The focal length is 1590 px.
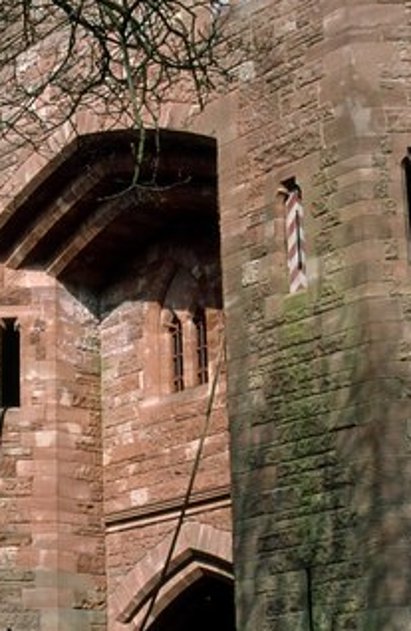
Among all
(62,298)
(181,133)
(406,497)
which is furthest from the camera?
(62,298)

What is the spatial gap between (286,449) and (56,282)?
4828 mm

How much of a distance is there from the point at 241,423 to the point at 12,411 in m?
3.80

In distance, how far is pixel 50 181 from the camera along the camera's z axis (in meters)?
15.0

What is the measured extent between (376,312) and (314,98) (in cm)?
184

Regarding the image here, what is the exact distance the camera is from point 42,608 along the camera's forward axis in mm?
14404

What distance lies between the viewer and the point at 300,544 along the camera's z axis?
11.2m

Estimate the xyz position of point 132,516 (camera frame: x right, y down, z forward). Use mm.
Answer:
(-685, 1881, 14773)

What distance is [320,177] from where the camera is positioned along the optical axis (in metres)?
11.7

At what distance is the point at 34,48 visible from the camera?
15.3 meters

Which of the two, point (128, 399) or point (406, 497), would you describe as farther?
point (128, 399)

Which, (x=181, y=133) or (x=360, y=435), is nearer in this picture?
(x=360, y=435)

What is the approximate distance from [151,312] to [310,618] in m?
4.94

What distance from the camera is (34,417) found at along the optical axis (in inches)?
591

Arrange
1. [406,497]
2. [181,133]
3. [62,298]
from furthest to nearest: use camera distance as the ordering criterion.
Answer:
1. [62,298]
2. [181,133]
3. [406,497]

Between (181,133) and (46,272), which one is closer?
(181,133)

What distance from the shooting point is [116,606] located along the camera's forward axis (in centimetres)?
1473

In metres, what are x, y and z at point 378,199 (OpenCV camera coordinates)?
(1.22, -0.82, 11.31)

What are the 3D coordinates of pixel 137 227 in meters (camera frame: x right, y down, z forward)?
(-0.65, -0.84, 15.19)

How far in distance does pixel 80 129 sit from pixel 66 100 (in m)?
0.30

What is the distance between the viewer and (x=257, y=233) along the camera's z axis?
1219 centimetres

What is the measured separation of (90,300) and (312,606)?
565 cm

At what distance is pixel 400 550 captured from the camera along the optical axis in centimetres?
1049
